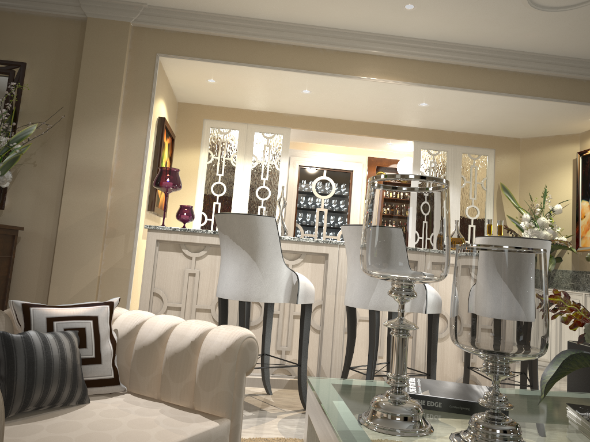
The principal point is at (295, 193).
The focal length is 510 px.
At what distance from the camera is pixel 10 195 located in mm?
3327

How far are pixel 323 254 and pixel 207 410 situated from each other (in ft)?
6.10

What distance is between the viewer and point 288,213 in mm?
6097

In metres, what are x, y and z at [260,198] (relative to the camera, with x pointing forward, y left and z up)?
(4.59, 0.31, -0.05)

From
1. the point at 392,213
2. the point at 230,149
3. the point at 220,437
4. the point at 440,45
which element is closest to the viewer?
the point at 220,437

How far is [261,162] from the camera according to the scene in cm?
463

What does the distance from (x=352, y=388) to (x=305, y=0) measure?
18.7 ft

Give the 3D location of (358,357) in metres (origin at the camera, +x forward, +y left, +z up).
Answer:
(3.03, -0.37, -0.97)

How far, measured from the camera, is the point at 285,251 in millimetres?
3046

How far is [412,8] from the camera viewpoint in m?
3.24

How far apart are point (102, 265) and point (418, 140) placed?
2.99m

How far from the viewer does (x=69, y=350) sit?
121 cm

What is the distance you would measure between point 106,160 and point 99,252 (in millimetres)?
604

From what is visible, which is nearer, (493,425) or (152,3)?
(493,425)

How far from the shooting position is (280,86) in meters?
3.97

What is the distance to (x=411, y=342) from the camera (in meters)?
3.07

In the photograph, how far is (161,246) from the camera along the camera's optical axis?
2.99 metres

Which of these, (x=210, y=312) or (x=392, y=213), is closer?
(x=392, y=213)

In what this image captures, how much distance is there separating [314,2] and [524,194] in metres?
2.84

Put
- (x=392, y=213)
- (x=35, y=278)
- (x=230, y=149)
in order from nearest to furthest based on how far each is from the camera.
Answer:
(x=392, y=213), (x=35, y=278), (x=230, y=149)

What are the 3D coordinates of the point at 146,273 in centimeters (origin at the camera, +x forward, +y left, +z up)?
(293, 85, -46)

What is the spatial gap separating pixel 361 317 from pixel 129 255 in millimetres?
1553

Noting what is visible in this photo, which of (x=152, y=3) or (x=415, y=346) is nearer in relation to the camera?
(x=415, y=346)
